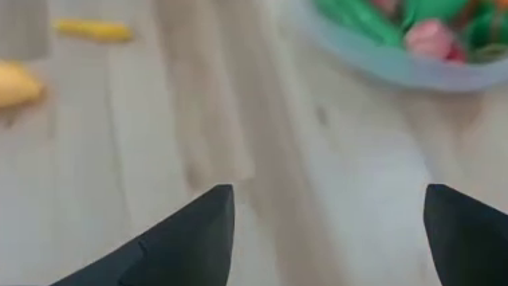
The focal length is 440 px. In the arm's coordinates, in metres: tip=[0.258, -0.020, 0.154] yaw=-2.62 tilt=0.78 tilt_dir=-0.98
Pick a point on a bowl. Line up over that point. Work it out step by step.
Bowl: pixel (409, 70)
Spot straight below the gripper: (326, 272)
Offset right in the image ≈ 0.056 m
Offset up in the image ≈ 0.118 m
Image right, in the arm's axes = (cos(yaw), sin(yaw)) = (cos(-2.62), sin(-2.62)) = (-0.867, -0.498)
Image up, in the arm's axes = (-sin(yaw), cos(yaw)) = (0.498, -0.867)
Move = offset right · image right + offset up · image up = 0.056 · (-0.867, -0.498) + 0.118 · (0.498, -0.867) = (0.010, -0.130) m
Goal = tip + move = (0.258, -0.020) + (0.010, -0.130) = (0.268, -0.150) m
Distance to move = √(0.010² + (-0.130)²) = 0.130 m
Already lined up (within 0.02 m)? 0.130 ≥ 0.02, so no
